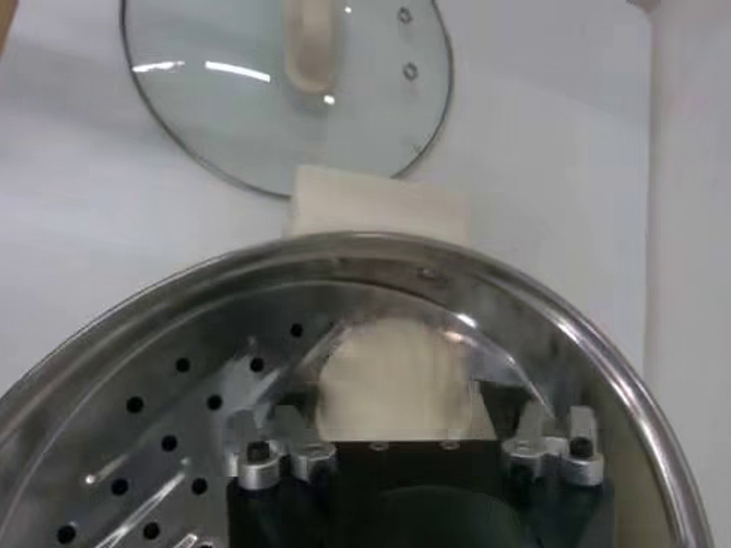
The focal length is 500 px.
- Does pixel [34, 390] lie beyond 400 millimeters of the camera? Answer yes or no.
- no
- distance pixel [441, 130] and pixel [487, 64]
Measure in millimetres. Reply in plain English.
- About 93 millimeters.
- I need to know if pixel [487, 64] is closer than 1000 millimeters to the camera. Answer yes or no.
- yes
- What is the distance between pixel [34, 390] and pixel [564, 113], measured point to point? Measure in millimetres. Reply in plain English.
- It's about 466 millimeters.
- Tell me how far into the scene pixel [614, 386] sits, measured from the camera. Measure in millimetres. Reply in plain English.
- Depth: 231 millimeters.
